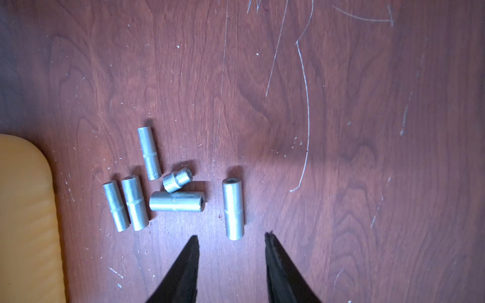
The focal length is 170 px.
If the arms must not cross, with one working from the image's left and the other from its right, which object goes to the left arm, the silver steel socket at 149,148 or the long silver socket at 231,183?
the silver steel socket

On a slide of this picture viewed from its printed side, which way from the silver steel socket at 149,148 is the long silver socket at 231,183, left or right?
right

